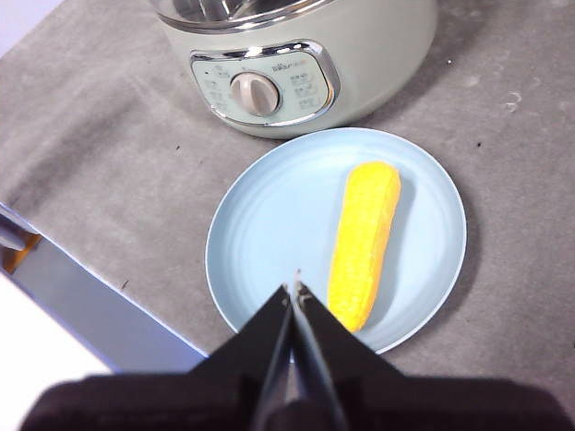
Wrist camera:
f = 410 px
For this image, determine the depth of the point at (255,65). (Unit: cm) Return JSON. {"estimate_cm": 31.1}
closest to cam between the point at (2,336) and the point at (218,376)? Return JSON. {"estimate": "point at (218,376)"}
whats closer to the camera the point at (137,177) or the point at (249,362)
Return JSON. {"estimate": "point at (249,362)"}
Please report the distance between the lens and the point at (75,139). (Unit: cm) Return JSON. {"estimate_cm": 51.9}
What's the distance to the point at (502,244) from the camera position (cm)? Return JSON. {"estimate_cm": 29.5}
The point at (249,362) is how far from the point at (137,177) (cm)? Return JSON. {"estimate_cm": 40.2}
